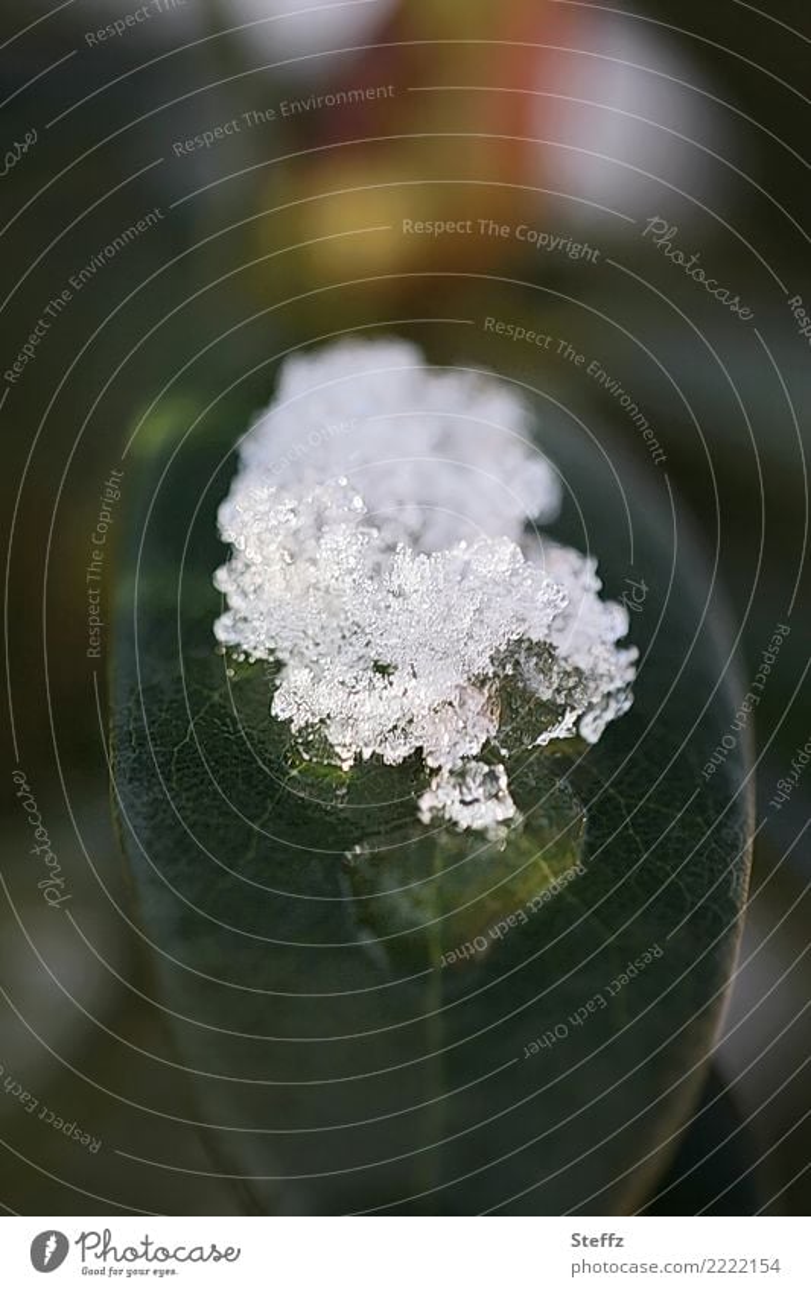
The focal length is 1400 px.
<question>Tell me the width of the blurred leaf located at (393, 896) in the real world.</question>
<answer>A grasp on the blurred leaf located at (393, 896) requires a jaw opening of about 2.9 centimeters.</answer>
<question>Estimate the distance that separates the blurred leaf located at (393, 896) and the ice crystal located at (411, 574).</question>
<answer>The segment joining the blurred leaf located at (393, 896) and the ice crystal located at (411, 574) has a length of 1.4 centimeters.</answer>
